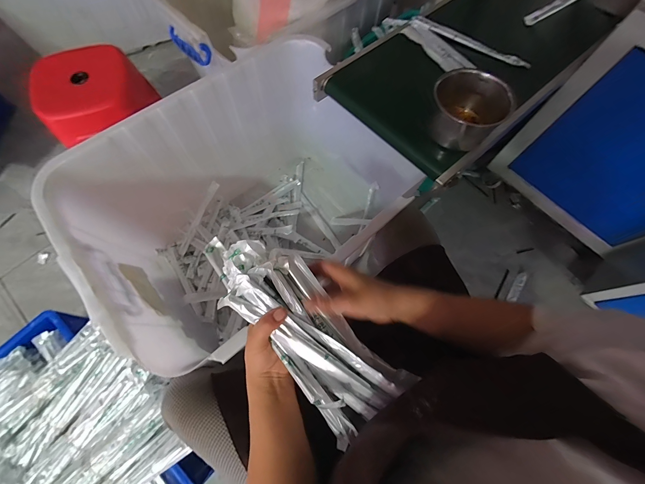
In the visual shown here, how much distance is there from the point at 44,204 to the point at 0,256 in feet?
2.284

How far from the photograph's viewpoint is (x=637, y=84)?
2.003 ft

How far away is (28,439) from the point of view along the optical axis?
0.538 m

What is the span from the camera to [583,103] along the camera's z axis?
29.19 inches

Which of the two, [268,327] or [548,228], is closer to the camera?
[268,327]

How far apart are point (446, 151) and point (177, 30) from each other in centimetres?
76.1

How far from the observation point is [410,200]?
0.545 metres

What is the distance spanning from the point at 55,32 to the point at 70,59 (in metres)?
0.469

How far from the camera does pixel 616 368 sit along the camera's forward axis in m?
0.177

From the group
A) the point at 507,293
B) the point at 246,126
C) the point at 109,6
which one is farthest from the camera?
the point at 109,6

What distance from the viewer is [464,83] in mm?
498

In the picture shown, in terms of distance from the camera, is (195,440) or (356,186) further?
(356,186)

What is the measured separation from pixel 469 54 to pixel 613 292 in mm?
697

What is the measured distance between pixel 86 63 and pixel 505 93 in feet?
3.429

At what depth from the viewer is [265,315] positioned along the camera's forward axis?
0.311 metres

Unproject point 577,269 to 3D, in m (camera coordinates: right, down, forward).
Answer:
(0.845, 0.092, 0.937)

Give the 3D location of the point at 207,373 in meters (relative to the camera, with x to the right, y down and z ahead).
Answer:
(-0.185, 0.212, 0.457)

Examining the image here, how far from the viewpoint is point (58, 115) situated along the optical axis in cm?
74.6

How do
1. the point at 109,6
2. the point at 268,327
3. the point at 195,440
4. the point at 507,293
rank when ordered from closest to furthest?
the point at 268,327
the point at 195,440
the point at 507,293
the point at 109,6

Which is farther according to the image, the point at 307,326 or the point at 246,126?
the point at 246,126

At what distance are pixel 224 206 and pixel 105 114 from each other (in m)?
0.393

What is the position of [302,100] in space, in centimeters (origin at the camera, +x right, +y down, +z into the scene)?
(-5.8, -40.8, 81.7)

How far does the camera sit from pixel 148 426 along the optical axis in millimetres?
542
